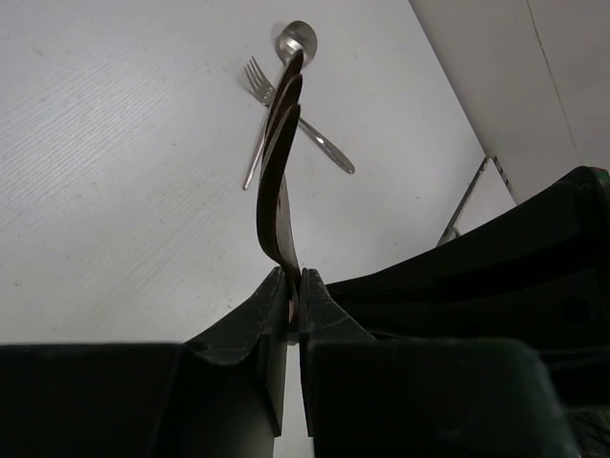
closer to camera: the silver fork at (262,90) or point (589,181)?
point (589,181)
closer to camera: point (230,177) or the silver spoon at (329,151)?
point (230,177)
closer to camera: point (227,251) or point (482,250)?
point (482,250)
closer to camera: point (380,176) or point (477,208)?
point (380,176)
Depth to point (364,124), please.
about 52.0 centimeters
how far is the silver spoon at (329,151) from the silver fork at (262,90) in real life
about 11.2 centimeters
